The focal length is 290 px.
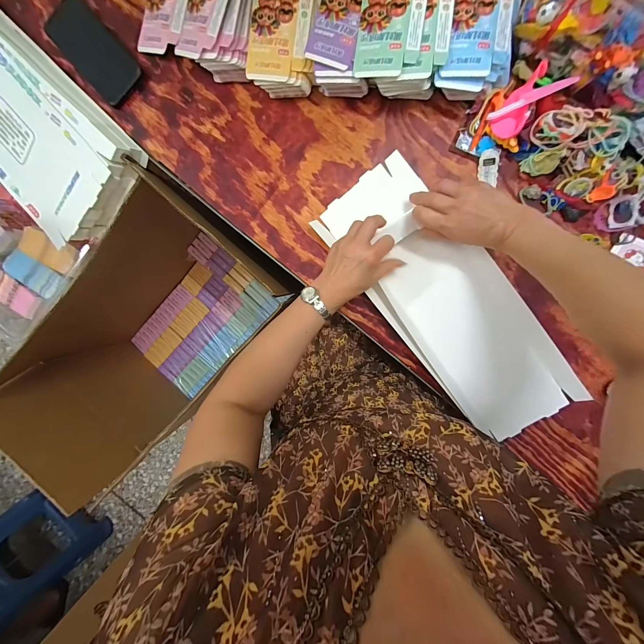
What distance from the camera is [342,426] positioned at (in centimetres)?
27.1

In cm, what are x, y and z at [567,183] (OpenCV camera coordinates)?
(36.5, -20.5, 42.5)

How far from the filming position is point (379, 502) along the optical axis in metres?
0.213

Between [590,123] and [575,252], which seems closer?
[575,252]

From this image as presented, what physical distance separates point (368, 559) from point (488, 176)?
50.8 centimetres

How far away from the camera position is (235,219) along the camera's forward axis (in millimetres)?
473

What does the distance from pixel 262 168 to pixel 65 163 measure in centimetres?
31.3

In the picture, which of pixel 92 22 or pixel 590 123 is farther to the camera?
pixel 92 22

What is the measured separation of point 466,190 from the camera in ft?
1.208

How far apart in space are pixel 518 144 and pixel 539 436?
456 mm

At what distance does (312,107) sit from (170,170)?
254 mm

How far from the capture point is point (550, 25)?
1.197ft

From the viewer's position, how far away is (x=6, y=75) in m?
0.432

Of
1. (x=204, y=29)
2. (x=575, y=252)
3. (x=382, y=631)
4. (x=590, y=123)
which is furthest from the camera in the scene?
(x=204, y=29)

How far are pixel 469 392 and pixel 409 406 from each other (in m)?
0.135

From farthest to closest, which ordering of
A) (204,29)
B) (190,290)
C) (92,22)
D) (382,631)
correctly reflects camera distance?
(190,290)
(92,22)
(204,29)
(382,631)

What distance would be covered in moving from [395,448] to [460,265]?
0.320 m

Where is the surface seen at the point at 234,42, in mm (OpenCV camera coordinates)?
(-125, -399, 410)

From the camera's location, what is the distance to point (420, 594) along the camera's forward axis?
168mm

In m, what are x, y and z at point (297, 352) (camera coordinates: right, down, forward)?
(-0.032, 0.040, 0.376)

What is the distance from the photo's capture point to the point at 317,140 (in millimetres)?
452

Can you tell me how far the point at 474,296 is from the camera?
45.2 cm
